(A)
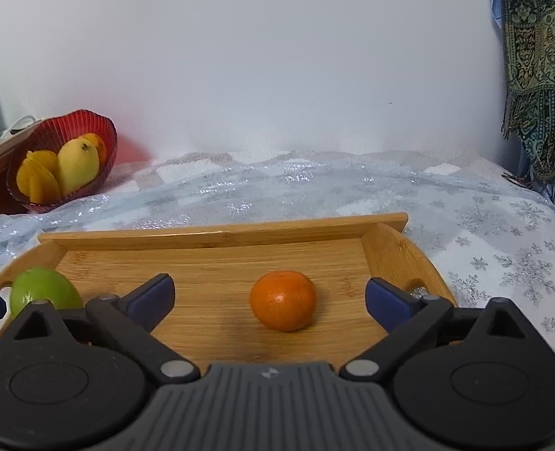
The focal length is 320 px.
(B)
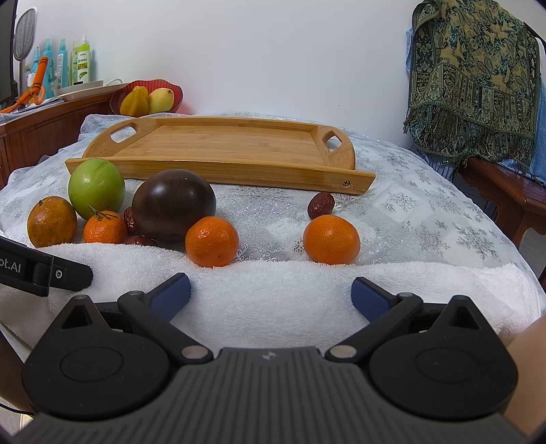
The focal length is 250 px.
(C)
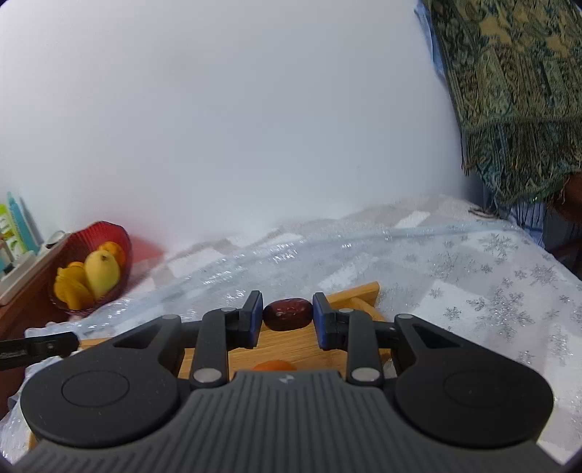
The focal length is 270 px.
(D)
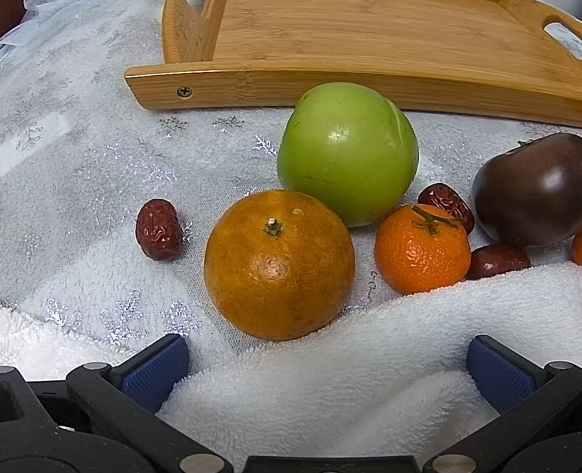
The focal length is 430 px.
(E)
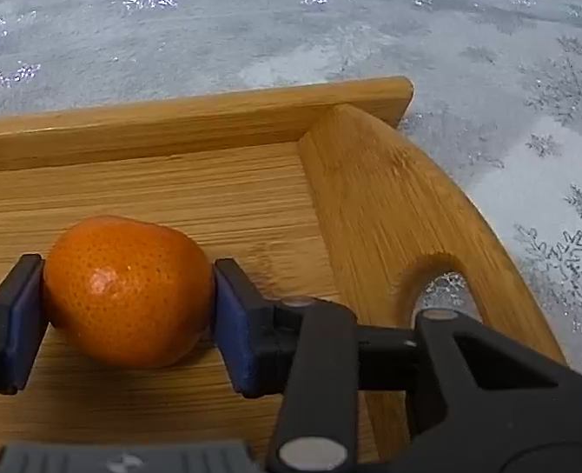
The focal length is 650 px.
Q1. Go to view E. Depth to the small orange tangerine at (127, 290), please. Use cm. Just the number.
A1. 12.2

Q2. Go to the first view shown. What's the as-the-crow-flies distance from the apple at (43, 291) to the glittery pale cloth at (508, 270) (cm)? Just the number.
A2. 37.0

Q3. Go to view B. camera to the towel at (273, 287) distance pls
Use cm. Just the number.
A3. 14.9

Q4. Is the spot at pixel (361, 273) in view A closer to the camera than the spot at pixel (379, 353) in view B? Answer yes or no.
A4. no

